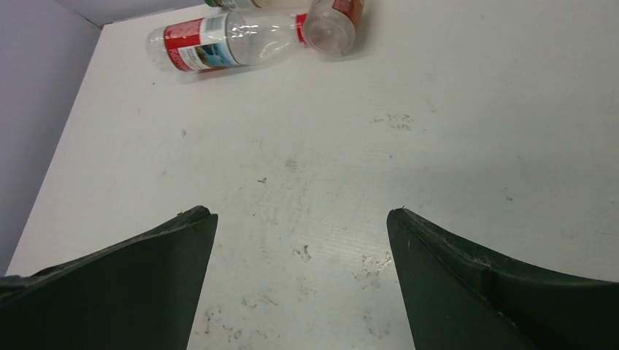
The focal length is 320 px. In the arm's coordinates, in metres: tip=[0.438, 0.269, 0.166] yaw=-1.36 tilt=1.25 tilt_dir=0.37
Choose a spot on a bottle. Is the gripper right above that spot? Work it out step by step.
Bottle: at (333, 16)
Going straight down, the gripper lands at: (378, 249)
Gap right in the image ≈ -0.013 m
Gap up in the image ≈ 0.221 m
Image right, in the arm's axes = (cos(yaw), sin(yaw)) = (cos(-1.36), sin(-1.36)) = (0.209, -0.978)
Image up, in the arm's axes = (-sin(yaw), cos(yaw)) = (0.978, 0.209)
Move = gap right · image right + gap up · image up = -0.013 · (0.209, -0.978) + 0.221 · (0.978, 0.209) = (0.213, 0.059) m
Target = tip + move = (0.438, 0.269) + (0.213, 0.059) = (0.651, 0.328) m
Length of the move = √(0.213² + 0.059²) = 0.221 m
Lined up (within 0.02 m)? 0.221 ≥ 0.02, so no
